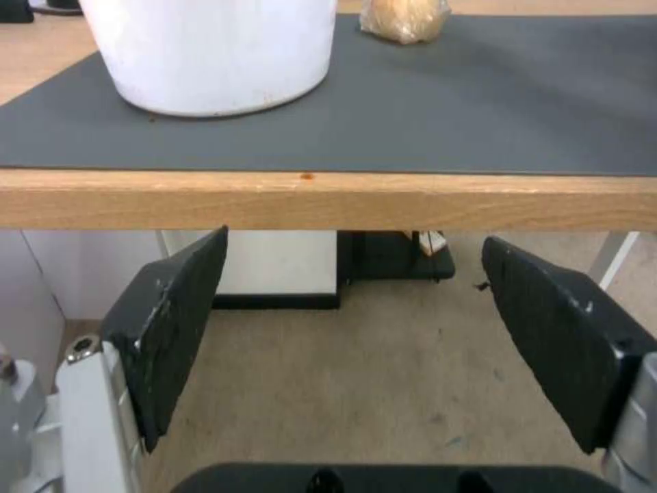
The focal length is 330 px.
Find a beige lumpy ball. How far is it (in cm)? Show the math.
Position in the image: (404, 21)
Endpoints: (361, 22), (444, 22)
Size in pixels = 444 − 361 = 83 px
Actual size ≈ 10.0 cm
Distance from the camera = focal length × actual size / size in pixels = 330 × 10.0 / 83 = 39.8 cm
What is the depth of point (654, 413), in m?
0.071
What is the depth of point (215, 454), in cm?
86.3
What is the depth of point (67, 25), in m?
0.464
